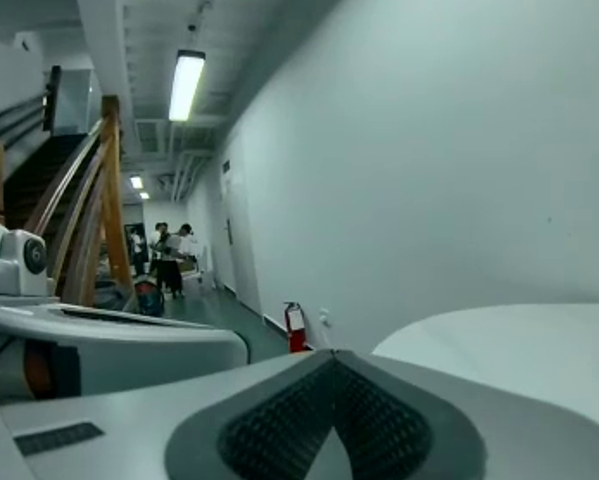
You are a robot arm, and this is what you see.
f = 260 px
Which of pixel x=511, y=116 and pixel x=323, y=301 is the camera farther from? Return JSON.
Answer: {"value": "pixel x=323, y=301"}
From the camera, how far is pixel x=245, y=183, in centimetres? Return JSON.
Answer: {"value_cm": 263}
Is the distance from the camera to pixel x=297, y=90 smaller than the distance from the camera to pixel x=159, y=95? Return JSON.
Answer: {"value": true}
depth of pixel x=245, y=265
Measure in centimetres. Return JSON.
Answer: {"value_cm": 301}
